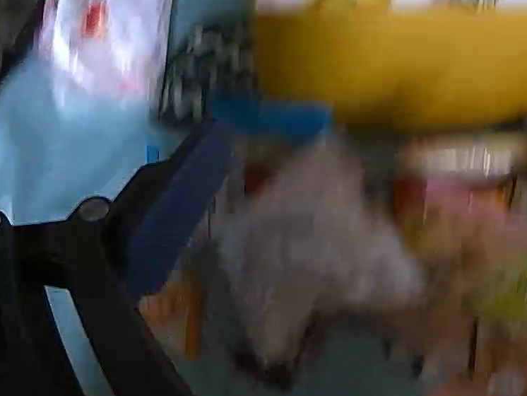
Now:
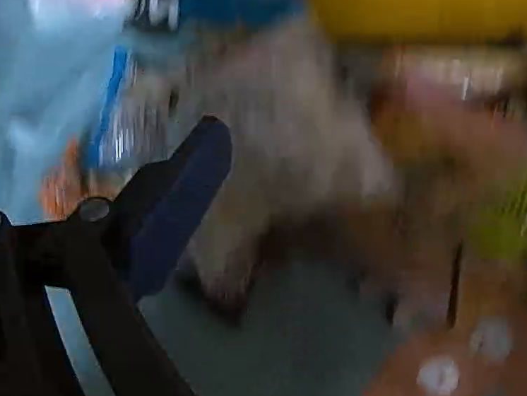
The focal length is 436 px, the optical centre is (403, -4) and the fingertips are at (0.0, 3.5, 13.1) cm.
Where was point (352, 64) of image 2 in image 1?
[373, 161]
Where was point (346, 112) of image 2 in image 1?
[376, 227]
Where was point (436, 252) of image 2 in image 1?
[456, 324]
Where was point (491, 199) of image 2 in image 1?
[502, 279]
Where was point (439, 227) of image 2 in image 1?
[459, 304]
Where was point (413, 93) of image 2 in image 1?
[431, 194]
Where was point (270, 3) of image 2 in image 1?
[297, 120]
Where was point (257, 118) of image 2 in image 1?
[300, 239]
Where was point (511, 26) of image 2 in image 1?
[517, 109]
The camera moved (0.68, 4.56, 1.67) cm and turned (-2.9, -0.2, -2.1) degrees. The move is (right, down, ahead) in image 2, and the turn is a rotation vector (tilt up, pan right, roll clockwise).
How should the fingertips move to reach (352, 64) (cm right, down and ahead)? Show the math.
Same point in image 1: (373, 161)
Lens distortion: too large to triangulate
Depth by eye ≈ 24.0 cm
Right of the camera = (x - centre x) · depth / focal length = (352 - 403) · 24.0 / 436 = -2.8 cm
Down from the camera = (y - centre y) · depth / focal length = (64 - (-4)) · 24.0 / 436 = 3.7 cm
Offset = (right, down, depth) - fingertips = (-2.8, 3.7, 24.0) - (0.0, 3.5, 13.1) = (-2.8, 0.2, 10.9) cm
If I closed now, would that point be between the fingertips? no
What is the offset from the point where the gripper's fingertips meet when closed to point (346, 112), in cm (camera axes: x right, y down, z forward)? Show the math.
Same point in image 1: (376, 227)
Lens distortion: too large to triangulate
Depth by eye ≈ 15.1 cm
Right of the camera ≈ -2.0 cm
Down from the camera ≈ 4.2 cm
Offset = (right, down, depth) - fingertips = (-2.0, 4.2, 15.1) - (0.0, 3.5, 13.1) = (-2.0, 0.7, 2.0) cm
If I closed now, would that point be between the fingertips? no
